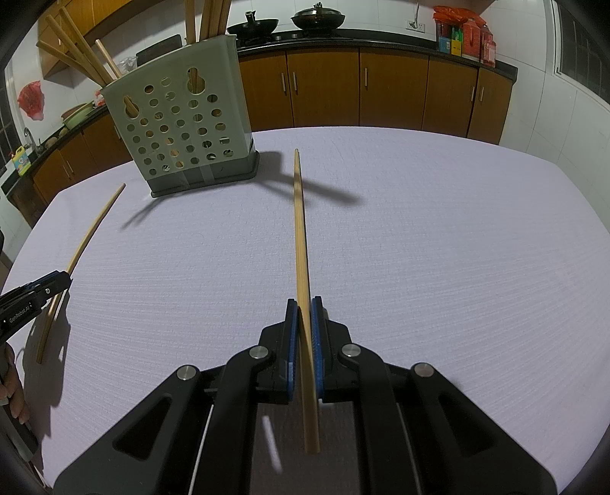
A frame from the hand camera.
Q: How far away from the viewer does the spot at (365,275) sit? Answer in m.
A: Approx. 0.148m
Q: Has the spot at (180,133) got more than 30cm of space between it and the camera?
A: Nope
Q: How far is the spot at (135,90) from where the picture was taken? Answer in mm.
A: Approx. 132mm
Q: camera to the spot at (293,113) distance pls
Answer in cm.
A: Approx. 118.5cm
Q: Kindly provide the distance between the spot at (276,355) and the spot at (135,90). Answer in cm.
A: Approx. 23.5cm
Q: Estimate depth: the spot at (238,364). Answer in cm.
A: Approx. 7.1cm
